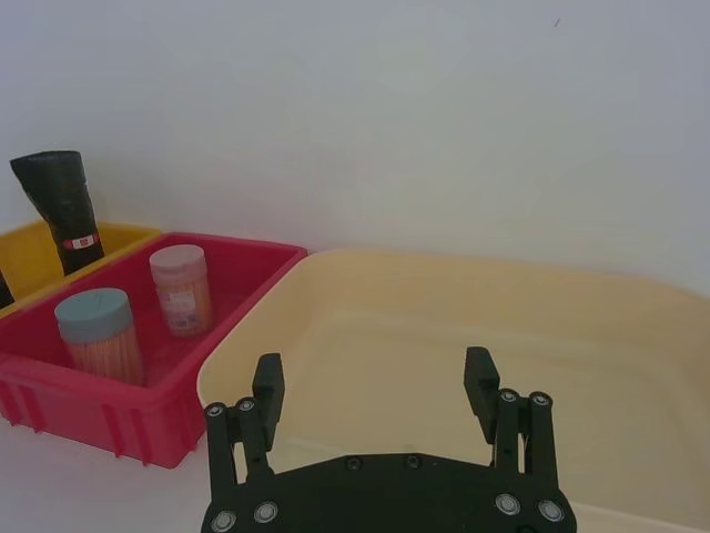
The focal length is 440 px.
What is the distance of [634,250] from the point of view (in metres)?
0.378

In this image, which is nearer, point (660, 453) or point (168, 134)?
point (660, 453)

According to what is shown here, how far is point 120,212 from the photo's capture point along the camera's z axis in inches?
20.46

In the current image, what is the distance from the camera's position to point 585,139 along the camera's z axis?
35.6cm

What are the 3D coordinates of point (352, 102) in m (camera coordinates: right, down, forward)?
(-0.004, -0.149, 0.396)

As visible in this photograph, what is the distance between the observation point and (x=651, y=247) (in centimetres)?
37.3

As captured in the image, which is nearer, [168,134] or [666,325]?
[666,325]

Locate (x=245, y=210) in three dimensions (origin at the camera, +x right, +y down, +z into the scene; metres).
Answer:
(-0.120, -0.061, 0.473)

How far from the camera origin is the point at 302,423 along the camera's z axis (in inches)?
13.04

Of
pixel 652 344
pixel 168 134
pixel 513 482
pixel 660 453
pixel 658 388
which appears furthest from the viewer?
pixel 168 134

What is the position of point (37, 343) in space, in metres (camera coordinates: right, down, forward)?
(-0.260, 0.063, 0.352)

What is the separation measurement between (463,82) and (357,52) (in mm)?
95

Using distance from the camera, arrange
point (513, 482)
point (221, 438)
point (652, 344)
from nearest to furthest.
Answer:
point (513, 482), point (221, 438), point (652, 344)

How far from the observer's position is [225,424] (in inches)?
5.53

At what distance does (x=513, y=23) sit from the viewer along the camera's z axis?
338 millimetres

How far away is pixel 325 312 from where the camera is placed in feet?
1.455

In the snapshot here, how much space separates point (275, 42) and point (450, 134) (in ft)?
0.588

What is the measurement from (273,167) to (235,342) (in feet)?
0.685

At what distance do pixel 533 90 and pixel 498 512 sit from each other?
341 mm

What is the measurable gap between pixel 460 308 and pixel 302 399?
0.577 feet

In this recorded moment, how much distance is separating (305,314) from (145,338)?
158 mm

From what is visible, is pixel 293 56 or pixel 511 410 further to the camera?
pixel 293 56

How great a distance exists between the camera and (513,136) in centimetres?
37.0
